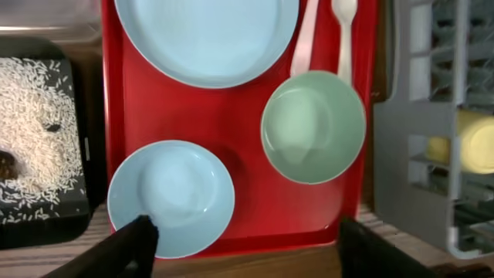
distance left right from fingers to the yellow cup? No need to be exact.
right 9 in
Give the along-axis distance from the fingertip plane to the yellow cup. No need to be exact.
6 in
